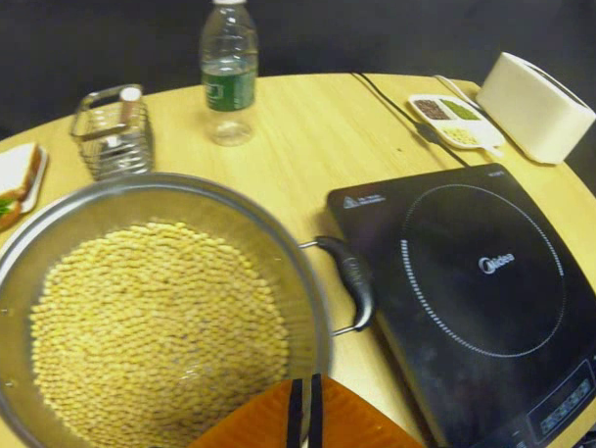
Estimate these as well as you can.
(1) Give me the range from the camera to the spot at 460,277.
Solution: about 221 mm
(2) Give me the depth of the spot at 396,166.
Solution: about 374 mm
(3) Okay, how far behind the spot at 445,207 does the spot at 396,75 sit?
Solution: about 311 mm
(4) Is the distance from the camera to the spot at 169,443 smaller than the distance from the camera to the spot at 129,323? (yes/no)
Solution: yes
